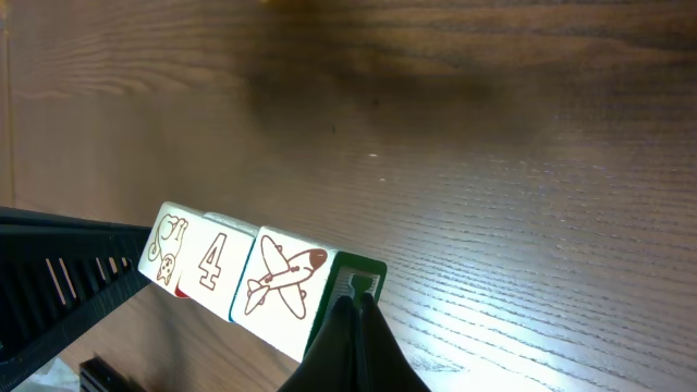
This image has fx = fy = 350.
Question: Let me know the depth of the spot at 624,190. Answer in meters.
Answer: 0.17 m

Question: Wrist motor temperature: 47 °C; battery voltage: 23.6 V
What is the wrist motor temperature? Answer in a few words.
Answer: 47 °C

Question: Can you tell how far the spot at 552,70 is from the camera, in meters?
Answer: 0.18 m

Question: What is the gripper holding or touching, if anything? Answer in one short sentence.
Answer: It is holding a row of three white blocks with pictures and a number on them.

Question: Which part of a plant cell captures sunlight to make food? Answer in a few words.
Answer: The chloroplast

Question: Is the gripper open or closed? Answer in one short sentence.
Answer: The gripper is partly open, with its fingers apart.

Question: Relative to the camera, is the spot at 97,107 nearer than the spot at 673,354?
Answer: No

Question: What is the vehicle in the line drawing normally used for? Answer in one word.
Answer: Flying

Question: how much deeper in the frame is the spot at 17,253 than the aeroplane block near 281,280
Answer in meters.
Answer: 0.03 m

